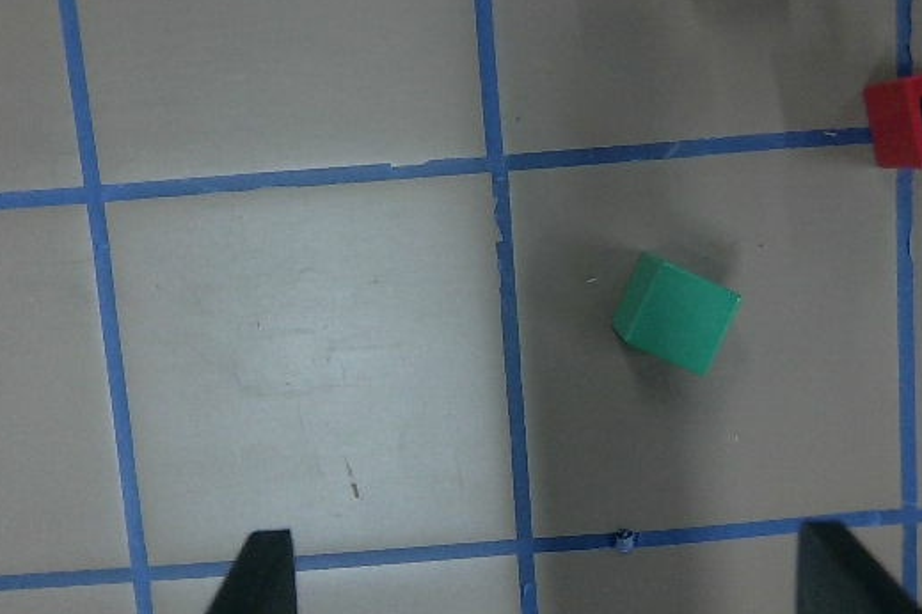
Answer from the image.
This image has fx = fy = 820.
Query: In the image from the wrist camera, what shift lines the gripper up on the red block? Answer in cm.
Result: right: 21.9, up: 10.7
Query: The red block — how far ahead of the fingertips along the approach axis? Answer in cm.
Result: 30.9
